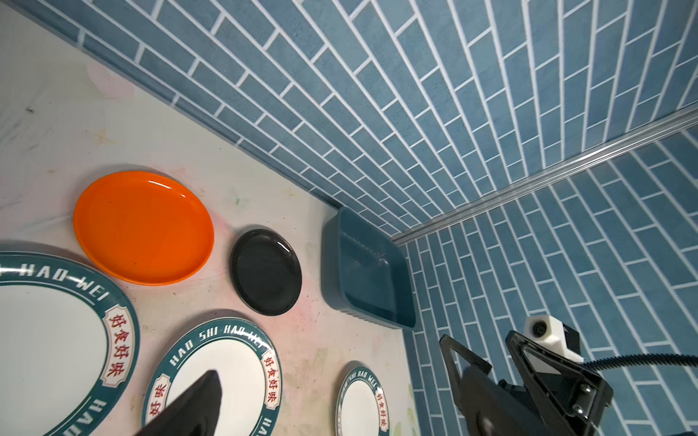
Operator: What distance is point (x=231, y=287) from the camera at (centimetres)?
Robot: 39.5cm
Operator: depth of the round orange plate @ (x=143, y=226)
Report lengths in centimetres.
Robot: 32.4cm
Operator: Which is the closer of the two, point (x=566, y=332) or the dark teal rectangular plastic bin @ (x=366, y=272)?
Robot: point (x=566, y=332)
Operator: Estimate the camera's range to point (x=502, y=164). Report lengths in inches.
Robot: 25.9in
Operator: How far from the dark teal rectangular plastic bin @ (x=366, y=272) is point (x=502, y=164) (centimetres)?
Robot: 46.3cm
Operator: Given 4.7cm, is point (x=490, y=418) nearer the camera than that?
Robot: no
